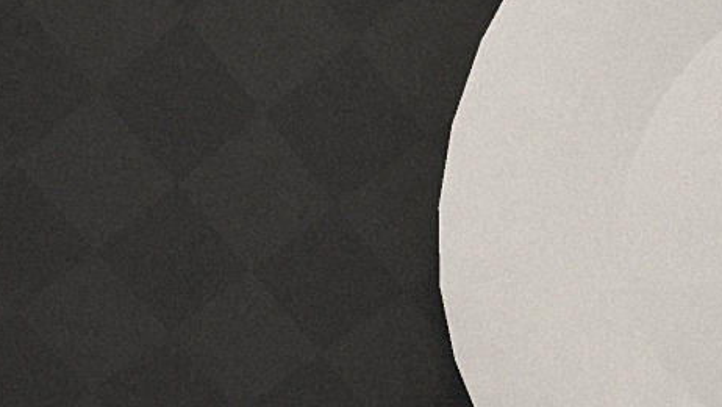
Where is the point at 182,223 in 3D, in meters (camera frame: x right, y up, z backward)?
(-0.054, -0.006, -0.206)

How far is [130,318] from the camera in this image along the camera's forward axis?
0.703 ft

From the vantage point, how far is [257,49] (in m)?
0.19

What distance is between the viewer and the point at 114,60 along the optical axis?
0.20 metres

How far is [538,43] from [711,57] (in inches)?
2.04

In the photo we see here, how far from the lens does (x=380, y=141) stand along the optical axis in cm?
19.6

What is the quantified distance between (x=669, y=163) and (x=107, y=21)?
0.17m

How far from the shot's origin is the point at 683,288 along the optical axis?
7.58 inches

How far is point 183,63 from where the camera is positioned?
19.6 cm

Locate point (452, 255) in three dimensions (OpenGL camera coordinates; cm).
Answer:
(2.5, -1.4, -17.9)

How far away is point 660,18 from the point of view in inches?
6.82

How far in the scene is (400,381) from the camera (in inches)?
8.30

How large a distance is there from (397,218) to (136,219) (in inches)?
3.13
